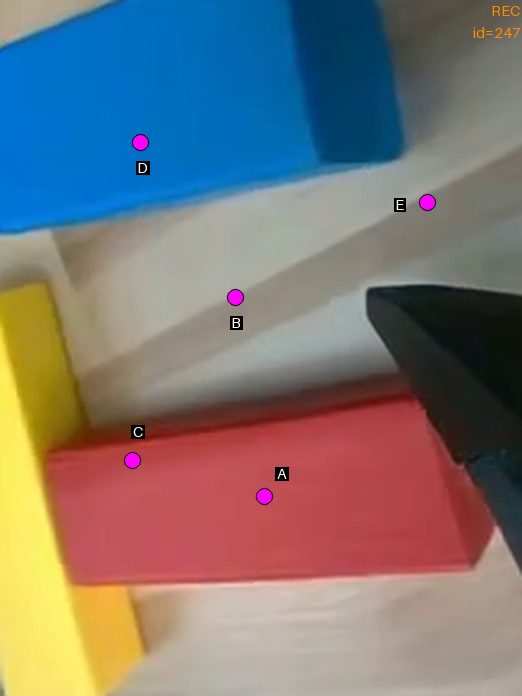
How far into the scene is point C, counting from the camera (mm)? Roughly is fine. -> 137
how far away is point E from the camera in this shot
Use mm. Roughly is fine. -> 114
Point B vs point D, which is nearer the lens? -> point D
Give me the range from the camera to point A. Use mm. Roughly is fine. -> 124
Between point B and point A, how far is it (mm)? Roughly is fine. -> 33
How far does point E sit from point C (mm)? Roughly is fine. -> 65
